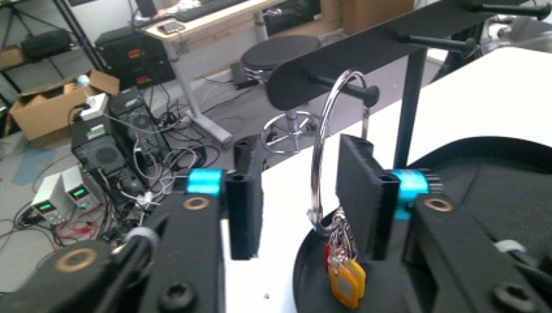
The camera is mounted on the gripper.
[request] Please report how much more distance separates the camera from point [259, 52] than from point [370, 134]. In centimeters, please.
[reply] From the viewpoint, point [259, 52] is farther than point [370, 134] by approximately 66 centimeters.
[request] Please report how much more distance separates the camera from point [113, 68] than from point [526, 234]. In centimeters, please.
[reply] From the viewpoint, point [113, 68] is farther than point [526, 234] by approximately 204 centimeters.
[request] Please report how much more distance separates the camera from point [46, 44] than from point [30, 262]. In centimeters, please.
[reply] From the viewpoint, point [46, 44] is farther than point [30, 262] by approximately 93 centimeters.
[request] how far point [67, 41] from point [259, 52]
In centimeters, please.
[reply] Measured in 3D, the distance from point [67, 41] to point [259, 52] is 198 centimeters.
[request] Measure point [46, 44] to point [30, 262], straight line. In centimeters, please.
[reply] The straight-line distance between point [46, 44] and point [30, 262] is 175 centimeters.
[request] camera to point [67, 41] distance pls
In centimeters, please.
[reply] The depth of point [67, 41] is 218 centimeters.
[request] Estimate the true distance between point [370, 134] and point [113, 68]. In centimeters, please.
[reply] As the crow flies, point [370, 134] to point [113, 68] is 244 centimeters.
